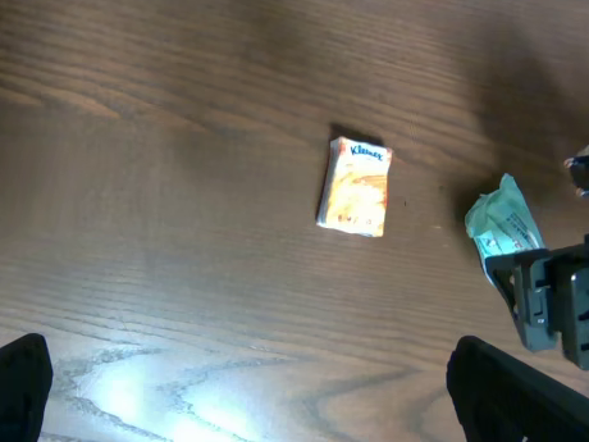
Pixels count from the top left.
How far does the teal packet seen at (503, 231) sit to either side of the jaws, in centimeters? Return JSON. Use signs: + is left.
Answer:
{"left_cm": -20.8}
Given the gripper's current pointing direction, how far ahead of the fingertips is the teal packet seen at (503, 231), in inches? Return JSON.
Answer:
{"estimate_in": 8.9}
